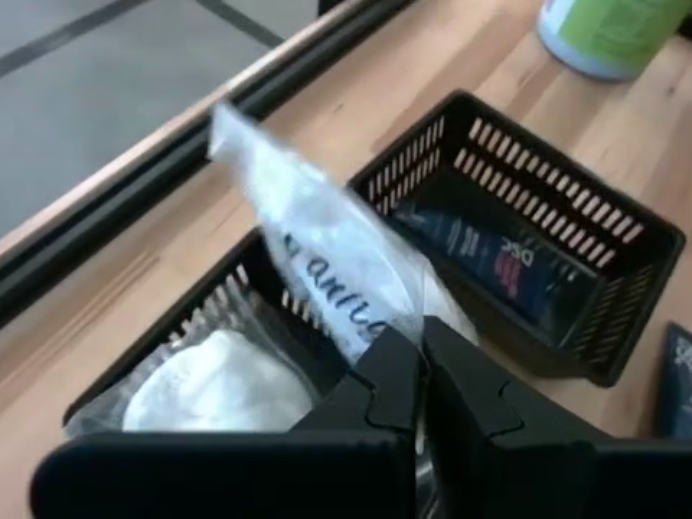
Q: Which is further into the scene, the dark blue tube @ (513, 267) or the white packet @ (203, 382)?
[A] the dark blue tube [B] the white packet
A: A
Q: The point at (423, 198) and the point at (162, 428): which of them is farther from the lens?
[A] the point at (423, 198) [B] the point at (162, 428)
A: A
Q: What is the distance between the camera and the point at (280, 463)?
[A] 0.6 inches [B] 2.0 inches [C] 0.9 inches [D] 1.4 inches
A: D
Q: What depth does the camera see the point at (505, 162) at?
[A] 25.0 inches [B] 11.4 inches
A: B
